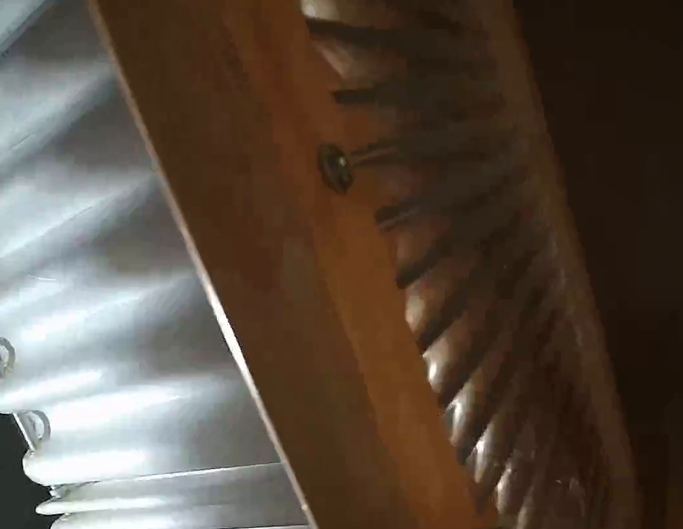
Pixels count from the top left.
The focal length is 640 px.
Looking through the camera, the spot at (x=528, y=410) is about 16.2 centimetres away.
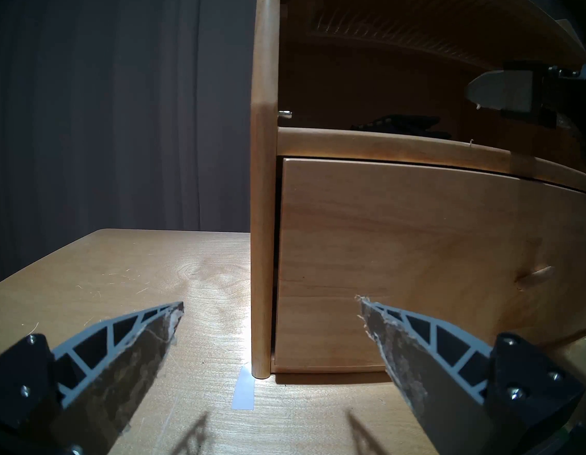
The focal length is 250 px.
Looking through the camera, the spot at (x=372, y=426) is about 14.4 centimetres away.
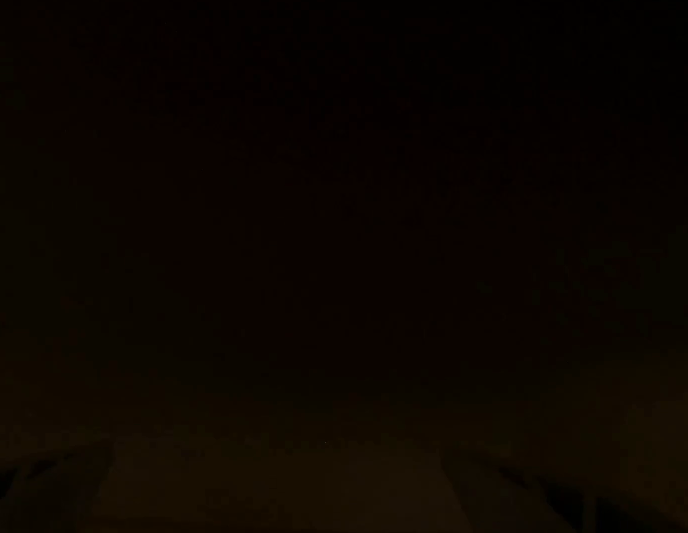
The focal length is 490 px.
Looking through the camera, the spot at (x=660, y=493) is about 18.8 centimetres away.
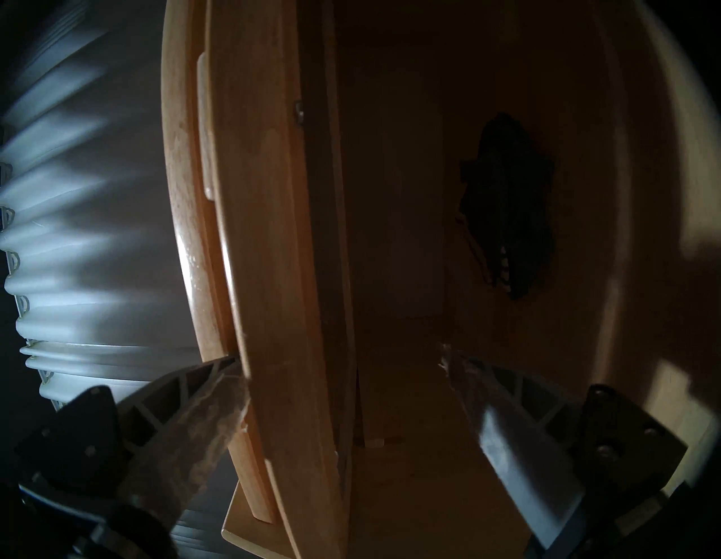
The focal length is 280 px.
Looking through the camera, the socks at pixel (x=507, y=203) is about 17.8 centimetres away.
